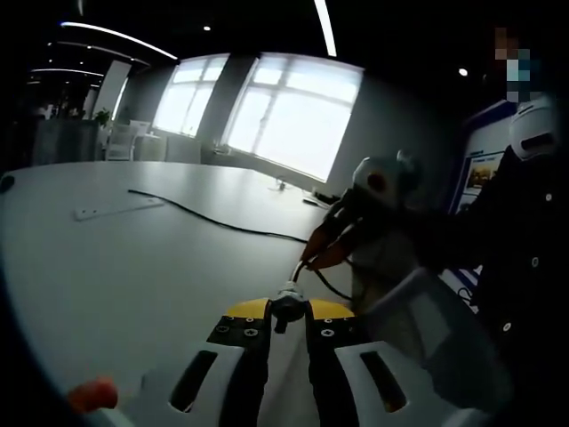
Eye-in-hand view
**The spot at pixel (x=183, y=91) and the spot at pixel (x=348, y=302): which one is nearer to the camera? Answer in a sentence.**
The spot at pixel (x=348, y=302) is the nearer one.

**How far from the camera would you say the spot at pixel (x=252, y=237) is? Answer in mm. Answer in a sentence.**
The camera is 510 mm from the spot at pixel (x=252, y=237).

**What's the depth of the spot at pixel (x=134, y=237) in this frame? Answer in mm. Answer in a sentence.**
The spot at pixel (x=134, y=237) sits about 291 mm away.

**Estimate how far from the lens the spot at pixel (x=131, y=185) is. Answer in mm. Tell me briefly.**
Looks like 491 mm.

